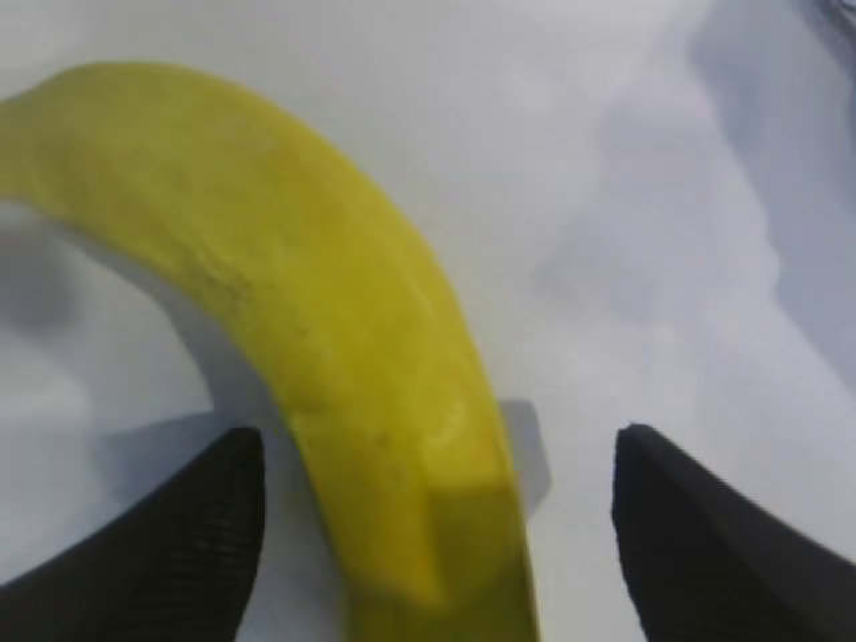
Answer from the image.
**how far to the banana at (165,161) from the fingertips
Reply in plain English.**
Something like 70 millimeters.

